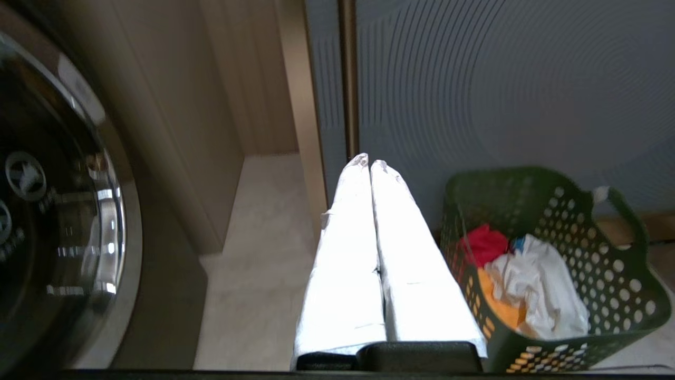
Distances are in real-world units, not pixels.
the spot at [36, 79] distance from the spot at [565, 288]:
93 cm
range to the basket at pixel [606, 264]:
62 cm
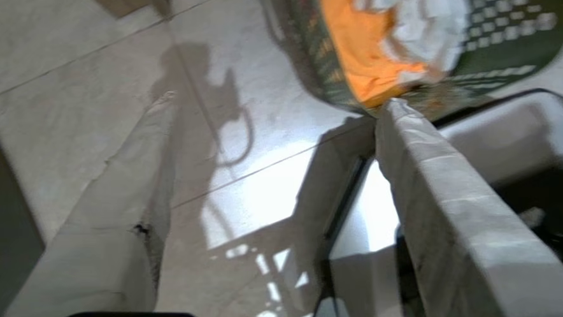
the spot at [305, 248] distance from the basket at pixel [504, 15]:
52 cm
range to the spot at [217, 233]:
82 cm
